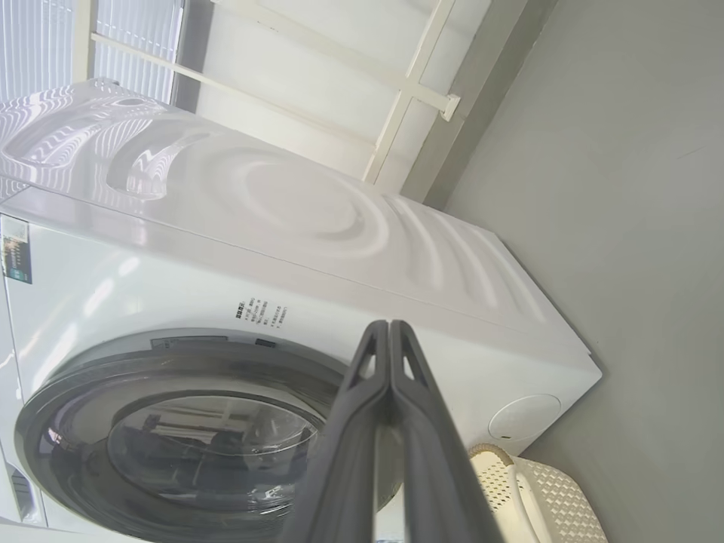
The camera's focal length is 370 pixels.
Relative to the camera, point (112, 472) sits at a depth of 49.7 cm.
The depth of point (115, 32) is 117.6 cm.
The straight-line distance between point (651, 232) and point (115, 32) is 150.3 cm.
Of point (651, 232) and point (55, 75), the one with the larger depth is point (55, 75).
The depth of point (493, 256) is 74.4 cm.
